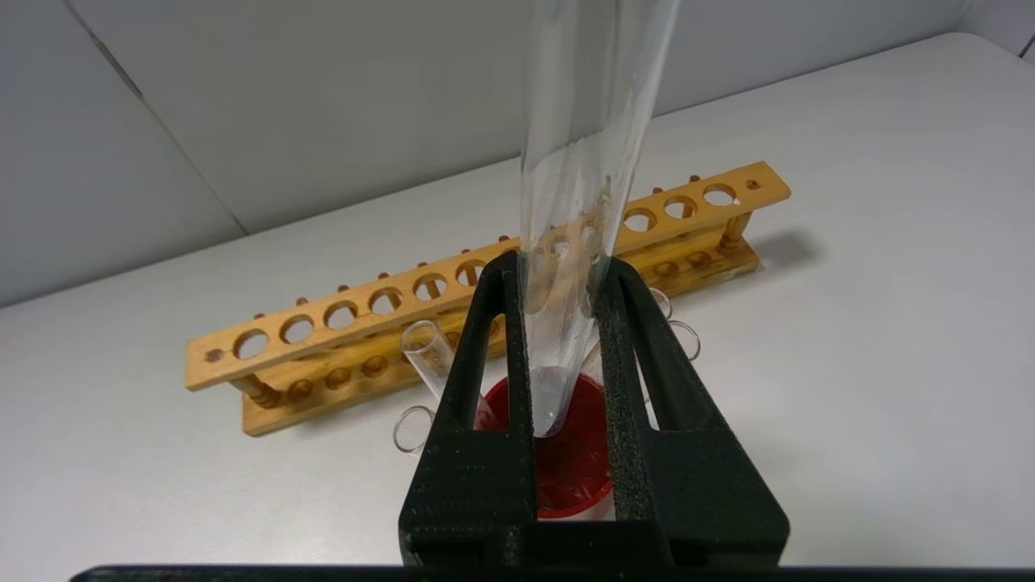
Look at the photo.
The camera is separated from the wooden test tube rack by 407 mm.
